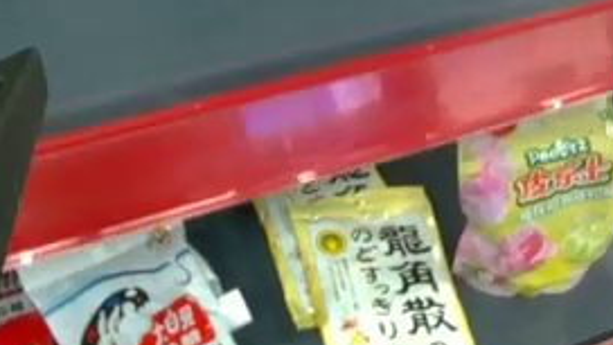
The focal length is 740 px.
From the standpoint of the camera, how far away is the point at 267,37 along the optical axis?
0.868 feet

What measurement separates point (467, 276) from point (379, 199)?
0.345ft

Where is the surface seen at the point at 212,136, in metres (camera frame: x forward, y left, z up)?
(0.250, 0.032, 0.012)

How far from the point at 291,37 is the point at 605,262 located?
541mm

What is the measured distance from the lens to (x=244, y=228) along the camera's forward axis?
0.712m

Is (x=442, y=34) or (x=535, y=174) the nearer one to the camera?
(x=442, y=34)

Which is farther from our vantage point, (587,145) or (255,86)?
(587,145)

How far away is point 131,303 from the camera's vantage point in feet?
1.996

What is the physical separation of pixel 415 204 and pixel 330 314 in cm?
14.6

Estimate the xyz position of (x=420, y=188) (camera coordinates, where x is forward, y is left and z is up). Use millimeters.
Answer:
(730, -109, -14)

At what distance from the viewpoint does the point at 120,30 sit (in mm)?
268

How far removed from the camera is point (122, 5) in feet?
0.915

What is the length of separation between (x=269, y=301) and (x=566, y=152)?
11.10 inches

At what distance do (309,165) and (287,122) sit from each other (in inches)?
0.74

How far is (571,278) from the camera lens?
677 millimetres

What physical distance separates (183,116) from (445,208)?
1.705 ft

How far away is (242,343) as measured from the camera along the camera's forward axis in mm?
642

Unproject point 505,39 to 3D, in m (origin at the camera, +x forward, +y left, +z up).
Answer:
(0.276, -0.074, 0.050)

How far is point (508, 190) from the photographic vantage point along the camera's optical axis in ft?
1.964

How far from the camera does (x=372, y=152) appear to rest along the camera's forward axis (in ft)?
0.894
